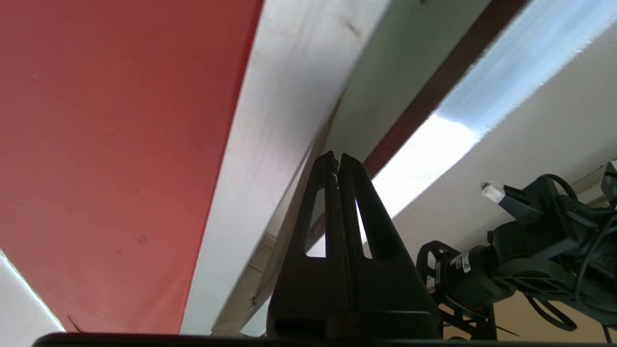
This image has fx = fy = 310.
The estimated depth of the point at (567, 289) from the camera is 38.3 cm.
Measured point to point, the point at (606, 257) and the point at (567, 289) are 6.2 cm apart.
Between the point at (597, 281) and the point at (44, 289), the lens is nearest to the point at (44, 289).
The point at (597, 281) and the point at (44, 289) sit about 59.6 cm from each other.
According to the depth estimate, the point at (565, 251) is 35.2 cm from the camera.
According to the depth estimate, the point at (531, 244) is 37.0 cm from the camera.
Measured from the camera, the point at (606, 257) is 34.9 cm away.
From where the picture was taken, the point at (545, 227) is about 35.6 cm away.
